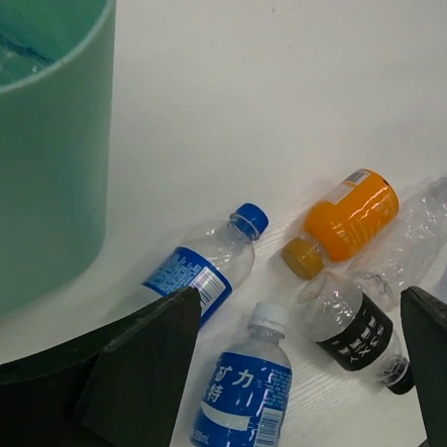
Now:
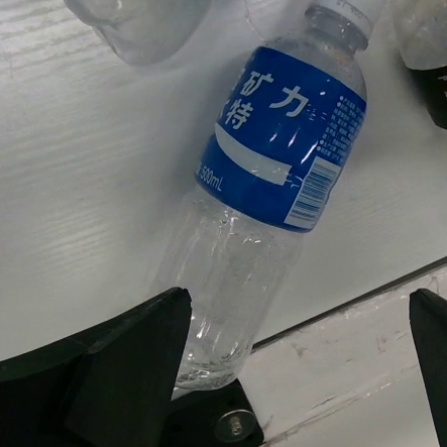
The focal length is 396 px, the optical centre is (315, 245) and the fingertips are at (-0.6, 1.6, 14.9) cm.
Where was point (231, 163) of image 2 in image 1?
[213, 424]
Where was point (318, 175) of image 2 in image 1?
[268, 419]
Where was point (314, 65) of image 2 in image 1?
[254, 356]
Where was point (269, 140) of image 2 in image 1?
[235, 404]
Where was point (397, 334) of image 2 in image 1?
out of view
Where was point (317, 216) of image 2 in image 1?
out of view
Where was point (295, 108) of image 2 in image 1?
[246, 382]
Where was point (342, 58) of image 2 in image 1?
[271, 348]
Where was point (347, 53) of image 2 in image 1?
[273, 345]
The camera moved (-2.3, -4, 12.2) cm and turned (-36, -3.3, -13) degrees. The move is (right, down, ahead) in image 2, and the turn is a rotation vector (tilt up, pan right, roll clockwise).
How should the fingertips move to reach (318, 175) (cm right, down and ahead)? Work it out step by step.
Same point in image 1: (268, 419)
Lens distortion: small
With the camera's turn undone = (268, 419) rotated by (36, 3.3, 13) degrees = (286, 149)
Shift in x = 286 - 318 = -32 px
Pixels from centre = 286 - 315 = -29 px
Depth = (focal length * move right - pixels from centre * move ahead) / shift = (396 * (-2.3) - (-29) * 12.2) / (-32) = (-910.8 - (-353.8)) / (-32) = -557 / (-32) = 17.4 cm
Right of the camera = (x - centre x) * depth / focal length = (318 - 315) * 17.4 / 396 = 0.1 cm
Down from the camera = (y - centre y) * depth / focal length = (175 - 245) * 17.4 / 396 = -3.1 cm
Offset = (right, down, depth) - fingertips = (0.1, -3.1, 17.4) - (-0.6, 1.6, 14.9) = (0.7, -4.7, 2.5) cm
Would the fingertips close on that exact spot? no
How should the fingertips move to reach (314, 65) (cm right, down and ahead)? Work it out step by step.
Same point in image 1: (254, 356)
Lens distortion: small
With the camera's turn undone = (254, 356) rotated by (36, 3.3, 13) degrees = (282, 86)
Shift in x = 282 - 314 = -32 px
Pixels from centre = 282 - 315 = -33 px
Depth = (focal length * move right - pixels from centre * move ahead) / shift = (396 * (-2.3) - (-33) * 12.2) / (-32) = (-910.8 - (-402.6)) / (-32) = -508.2 / (-32) = 15.9 cm
Right of the camera = (x - centre x) * depth / focal length = (314 - 315) * 15.9 / 396 = 0.0 cm
Down from the camera = (y - centre y) * depth / focal length = (65 - 245) * 15.9 / 396 = -7.2 cm
Offset = (right, down, depth) - fingertips = (0.0, -7.2, 15.9) - (-0.6, 1.6, 14.9) = (0.6, -8.8, 1.0) cm
Would the fingertips close on that exact spot? no
